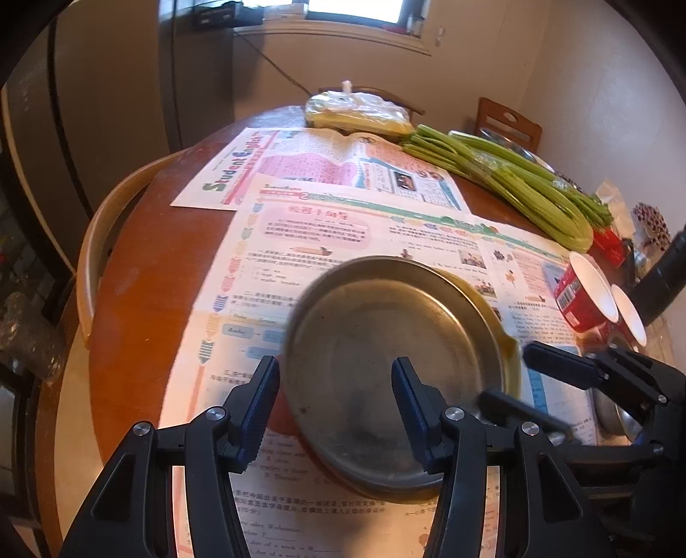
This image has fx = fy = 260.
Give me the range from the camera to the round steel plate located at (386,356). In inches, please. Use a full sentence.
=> The round steel plate located at (386,356) appears at a camera distance of 5.6 inches.
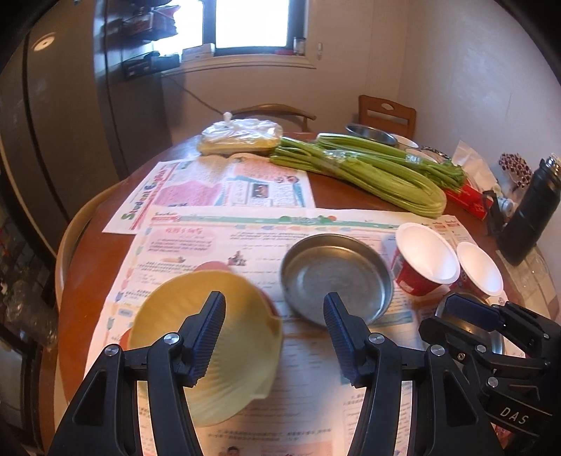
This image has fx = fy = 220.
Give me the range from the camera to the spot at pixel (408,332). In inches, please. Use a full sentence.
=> The spot at pixel (408,332) appears at a camera distance of 8.1 inches.
